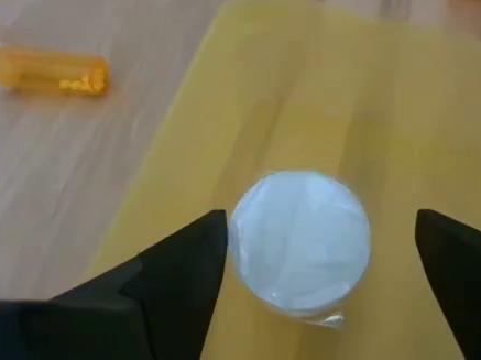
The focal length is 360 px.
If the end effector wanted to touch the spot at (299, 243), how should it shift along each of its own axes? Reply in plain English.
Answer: The displacement from the fingertips to the spot at (299, 243) in the end-effector frame is 0.7 cm to the left, 0.6 cm down and 0.1 cm forward.
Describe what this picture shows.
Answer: A round, whitish object that looks wrapped in clear plastic sits on a yellow mat or board between two black gripper fingers, with an orange see-through bottle lying on the wood-look surface at the upper left.
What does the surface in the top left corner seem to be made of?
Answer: It seems to be made of wood or a wood-look material.
